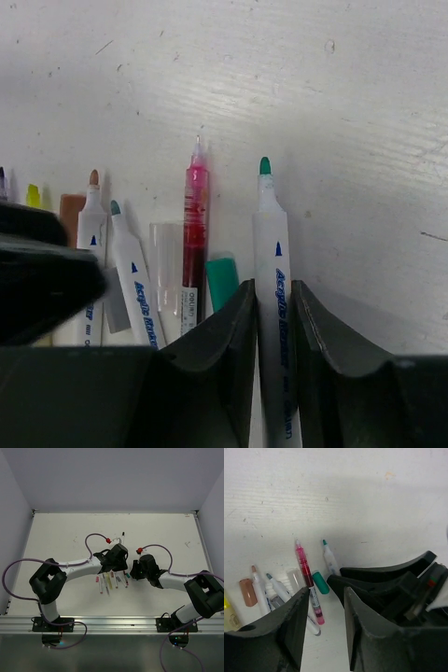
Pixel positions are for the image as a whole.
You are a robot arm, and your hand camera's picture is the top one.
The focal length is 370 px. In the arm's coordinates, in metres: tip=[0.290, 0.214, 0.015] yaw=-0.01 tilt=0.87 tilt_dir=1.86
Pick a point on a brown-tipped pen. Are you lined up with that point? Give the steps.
Brown-tipped pen: pixel (93, 225)
Where the gripper would land if lowered straight down: (277, 272)
Gap right in the image: about -0.091 m
Gap up in the image: about 0.018 m
Image right, in the arm's axes = (cos(yaw), sin(yaw)) = (cos(-0.01), sin(-0.01)) = (1.000, -0.010)
Image up, in the arm's axes = (-sin(yaw), cos(yaw)) = (0.010, 1.000)
Move = gap right * image right + gap up * image up = -0.091 * (1.000, -0.010) + 0.018 * (0.010, 1.000) = (-0.091, 0.019) m
Goal = tip + move = (0.290, 0.214) + (-0.091, 0.019) = (0.199, 0.233) m
Distance to move = sqrt((-0.091)^2 + 0.019^2) = 0.093 m
Lined up (within 0.02 m)? 0.093 >= 0.02, so no
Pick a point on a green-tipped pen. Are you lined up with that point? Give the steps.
Green-tipped pen: pixel (271, 215)
Where the gripper would land if lowered straight down: (277, 272)
Gap right in the image: about 0.006 m
Gap up in the image: about 0.024 m
Image right, in the arm's axes = (cos(yaw), sin(yaw)) = (cos(-0.01), sin(-0.01)) = (1.000, -0.010)
Image up, in the arm's axes = (-sin(yaw), cos(yaw)) = (0.010, 1.000)
Move = gap right * image right + gap up * image up = 0.006 * (1.000, -0.010) + 0.024 * (0.010, 1.000) = (0.006, 0.024) m
Goal = tip + move = (0.290, 0.214) + (0.006, 0.024) = (0.296, 0.238) m
Distance to move = sqrt(0.006^2 + 0.024^2) = 0.025 m
Lined up (within 0.02 m)? 0.025 >= 0.02, so no
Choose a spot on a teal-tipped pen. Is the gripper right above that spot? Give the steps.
Teal-tipped pen: pixel (130, 271)
Where the gripper would land if lowered straight down: (277, 272)
Gap right in the image: about -0.071 m
Gap up in the image: about -0.004 m
Image right, in the arm's axes = (cos(yaw), sin(yaw)) = (cos(-0.01), sin(-0.01)) = (1.000, -0.010)
Image up, in the arm's axes = (-sin(yaw), cos(yaw)) = (0.010, 1.000)
Move = gap right * image right + gap up * image up = -0.071 * (1.000, -0.010) + (-0.004) * (0.010, 1.000) = (-0.071, -0.003) m
Goal = tip + move = (0.290, 0.214) + (-0.071, -0.003) = (0.219, 0.211) m
Distance to move = sqrt((-0.071)^2 + (-0.003)^2) = 0.071 m
Lined up (within 0.02 m)? 0.071 >= 0.02, so no
